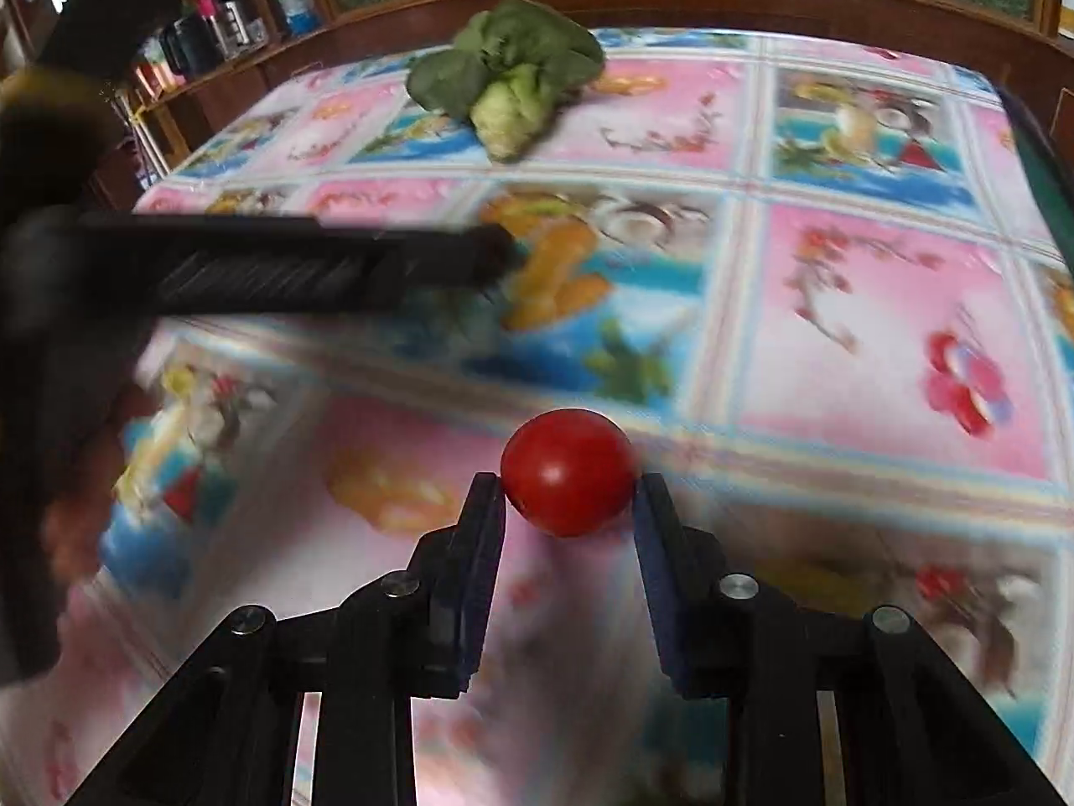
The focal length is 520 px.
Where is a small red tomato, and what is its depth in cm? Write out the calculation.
Location: (567, 472)
Endpoints: (523, 424), (617, 518)
Apparent span = sqrt((617 - 523)^2 + (518 - 424)^2) = 133 px
Actual span ≈ 3.3 cm
Depth = focal length * actual span / apparent span = 520 * 3.3 / 133 = 12.9 cm
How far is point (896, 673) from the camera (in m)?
0.047
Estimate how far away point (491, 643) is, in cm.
12.4
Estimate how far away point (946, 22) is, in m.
0.639
